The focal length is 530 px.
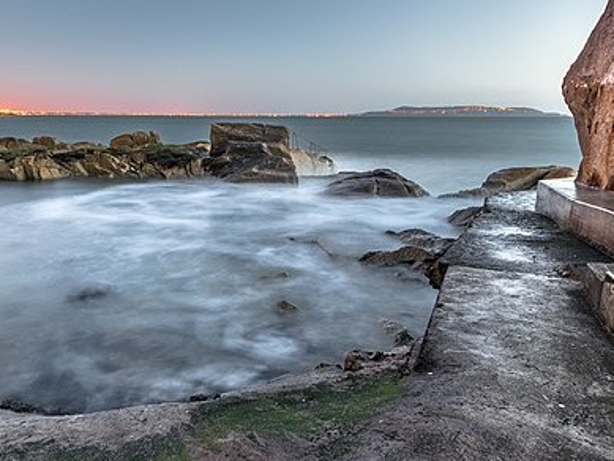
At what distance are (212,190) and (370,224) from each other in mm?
7645

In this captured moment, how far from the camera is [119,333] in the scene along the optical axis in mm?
5957

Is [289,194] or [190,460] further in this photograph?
[289,194]

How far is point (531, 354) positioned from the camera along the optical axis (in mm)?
3197

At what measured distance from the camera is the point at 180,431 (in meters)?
2.54

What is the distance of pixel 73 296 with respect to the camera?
7254 mm

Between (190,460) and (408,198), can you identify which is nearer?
(190,460)

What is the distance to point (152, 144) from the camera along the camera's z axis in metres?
26.9

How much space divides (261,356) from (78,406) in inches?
72.4

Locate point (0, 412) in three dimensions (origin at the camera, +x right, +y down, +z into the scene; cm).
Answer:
(-202, 120, 338)

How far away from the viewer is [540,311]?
385 cm

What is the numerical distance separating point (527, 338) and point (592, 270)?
1.01m

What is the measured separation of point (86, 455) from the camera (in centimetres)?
232

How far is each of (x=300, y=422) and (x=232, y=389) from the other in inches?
88.5

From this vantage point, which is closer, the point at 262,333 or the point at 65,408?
the point at 65,408

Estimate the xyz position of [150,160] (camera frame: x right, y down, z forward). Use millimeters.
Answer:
(-6886, -3089, 22777)

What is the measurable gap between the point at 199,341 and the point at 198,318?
0.77 m

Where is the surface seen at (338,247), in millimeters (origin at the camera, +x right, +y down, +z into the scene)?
(592, 316, 10533)

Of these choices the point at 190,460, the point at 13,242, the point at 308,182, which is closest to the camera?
the point at 190,460

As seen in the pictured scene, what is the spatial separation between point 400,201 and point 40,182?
13.3m

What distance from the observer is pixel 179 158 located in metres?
22.8

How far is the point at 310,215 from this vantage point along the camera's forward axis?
13956 millimetres

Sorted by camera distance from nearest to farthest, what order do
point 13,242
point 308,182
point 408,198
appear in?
point 13,242, point 408,198, point 308,182
